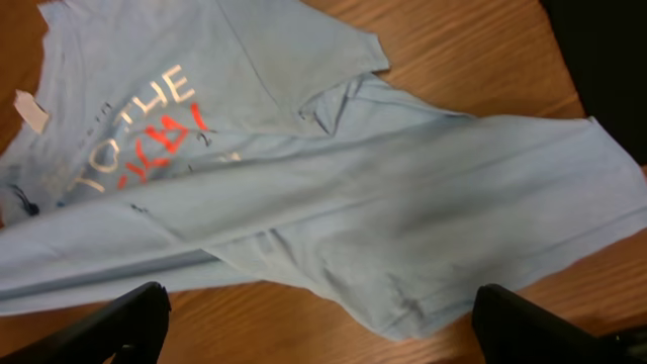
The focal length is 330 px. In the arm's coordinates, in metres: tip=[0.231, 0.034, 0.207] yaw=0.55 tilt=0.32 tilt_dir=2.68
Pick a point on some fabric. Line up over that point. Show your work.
Fabric: pixel (385, 201)
Going straight down, the gripper lands at: (361, 182)
Error right in the image ≈ 0.021 m
Error up in the image ≈ -0.017 m
Image right, in the arm's axes = (cos(yaw), sin(yaw)) = (cos(0.55), sin(0.55)) = (0.853, 0.523)
Image up, in the arm's axes = (-sin(yaw), cos(yaw)) = (-0.523, 0.853)
Move = error right · image right + error up · image up = 0.021 · (0.853, 0.523) + (-0.017) · (-0.523, 0.853) = (0.027, -0.004) m
Target = tip + move = (0.231, 0.034) + (0.027, -0.004) = (0.258, 0.030) m
Distance to move = √(0.027² + (-0.004)²) = 0.027 m
Already lined up (within 0.02 m)? 0.027 ≥ 0.02, so no
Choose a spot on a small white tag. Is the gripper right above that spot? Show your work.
Small white tag: pixel (32, 114)
Going straight down, the gripper lands at: (361, 182)
Error right in the image ≈ -0.373 m
Error up in the image ≈ 0.063 m
Image right, in the arm's axes = (cos(yaw), sin(yaw)) = (cos(0.55), sin(0.55)) = (0.853, 0.523)
Image up, in the arm's axes = (-sin(yaw), cos(yaw)) = (-0.523, 0.853)
Move = error right · image right + error up · image up = -0.373 · (0.853, 0.523) + 0.063 · (-0.523, 0.853) = (-0.351, -0.141) m
Target = tip + move = (0.231, 0.034) + (-0.351, -0.141) = (-0.120, -0.107) m
Distance to move = √((-0.351)² + (-0.141)²) = 0.378 m
Lined up (within 0.02 m)? 0.378 ≥ 0.02, so no
